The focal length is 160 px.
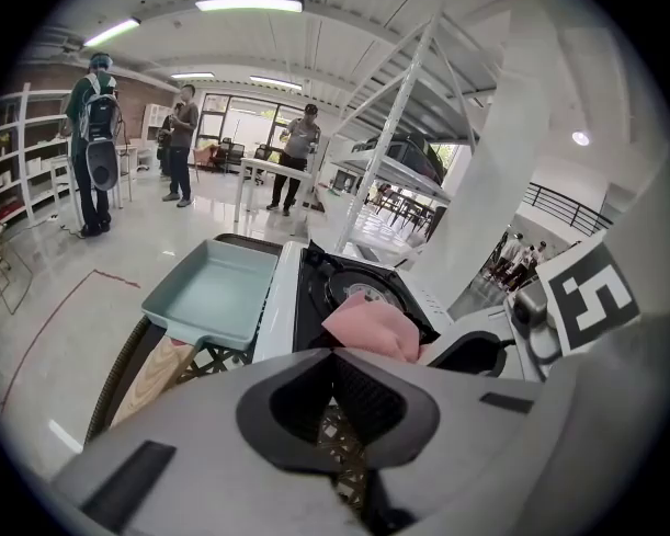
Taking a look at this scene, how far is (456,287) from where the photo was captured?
0.752 meters

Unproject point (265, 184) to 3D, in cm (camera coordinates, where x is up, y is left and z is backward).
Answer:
(215.6, 177.4, -379.6)

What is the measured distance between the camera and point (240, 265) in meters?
0.307

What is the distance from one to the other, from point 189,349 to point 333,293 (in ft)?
0.617

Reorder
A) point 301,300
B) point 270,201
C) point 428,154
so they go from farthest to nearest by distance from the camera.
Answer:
point 270,201 > point 428,154 > point 301,300

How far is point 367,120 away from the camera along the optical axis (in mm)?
1121

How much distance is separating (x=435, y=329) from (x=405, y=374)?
0.728 feet

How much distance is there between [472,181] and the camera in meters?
0.591

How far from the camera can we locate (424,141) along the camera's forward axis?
2.213 ft

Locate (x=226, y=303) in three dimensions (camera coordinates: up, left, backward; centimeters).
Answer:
(-5.7, 17.4, -23.5)

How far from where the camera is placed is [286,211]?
258.6cm

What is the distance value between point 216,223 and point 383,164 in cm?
190.9

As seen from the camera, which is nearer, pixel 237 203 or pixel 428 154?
pixel 428 154

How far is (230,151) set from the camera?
3.579 meters

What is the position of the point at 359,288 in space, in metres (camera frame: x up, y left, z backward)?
(-0.033, -0.038, -0.259)

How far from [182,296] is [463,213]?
3.253 ft

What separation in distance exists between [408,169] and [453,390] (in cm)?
84.7

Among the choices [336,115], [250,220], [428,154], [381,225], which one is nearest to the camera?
[428,154]

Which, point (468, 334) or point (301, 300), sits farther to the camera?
point (301, 300)

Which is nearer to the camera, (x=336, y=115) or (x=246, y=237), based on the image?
(x=246, y=237)

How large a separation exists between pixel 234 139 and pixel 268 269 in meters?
5.696

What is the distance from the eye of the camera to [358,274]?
293mm

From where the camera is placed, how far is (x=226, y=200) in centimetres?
231.5
